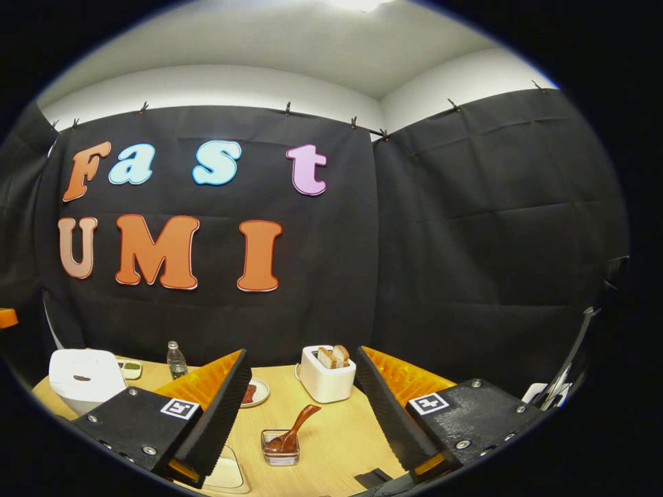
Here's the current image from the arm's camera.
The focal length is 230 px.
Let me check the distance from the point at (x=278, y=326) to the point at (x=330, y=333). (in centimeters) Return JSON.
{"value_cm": 25}

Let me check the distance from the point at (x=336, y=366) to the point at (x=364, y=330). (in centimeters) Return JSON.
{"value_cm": 49}

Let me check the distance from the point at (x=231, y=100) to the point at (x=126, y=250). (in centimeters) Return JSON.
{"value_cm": 115}

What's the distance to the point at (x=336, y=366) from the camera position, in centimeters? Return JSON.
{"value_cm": 56}

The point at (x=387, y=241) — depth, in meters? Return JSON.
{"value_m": 1.06}

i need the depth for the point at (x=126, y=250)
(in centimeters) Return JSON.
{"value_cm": 58}

